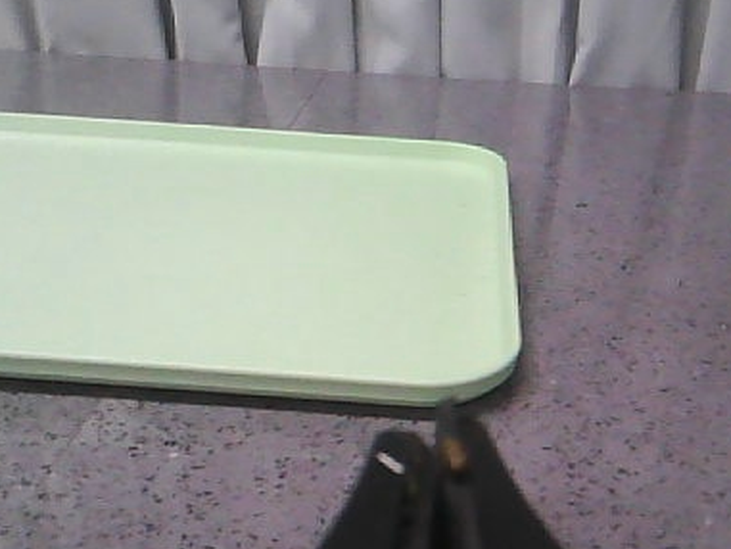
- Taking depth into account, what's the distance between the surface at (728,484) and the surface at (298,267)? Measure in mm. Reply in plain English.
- Between the surface at (728,484) and the surface at (298,267), the distance is 193mm.
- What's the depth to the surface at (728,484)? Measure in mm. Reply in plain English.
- The estimated depth of the surface at (728,484) from the camera is 273mm.
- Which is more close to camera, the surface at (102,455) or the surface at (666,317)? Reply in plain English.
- Between the surface at (102,455) and the surface at (666,317), the one closer to the camera is the surface at (102,455).
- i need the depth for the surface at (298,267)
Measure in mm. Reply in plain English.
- The surface at (298,267) appears at a camera distance of 397mm.
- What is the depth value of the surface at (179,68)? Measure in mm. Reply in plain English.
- Looking through the camera, the surface at (179,68) is about 731mm away.
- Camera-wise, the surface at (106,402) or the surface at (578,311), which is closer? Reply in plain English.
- Of the two, the surface at (106,402) and the surface at (578,311), the one nearest the camera is the surface at (106,402).
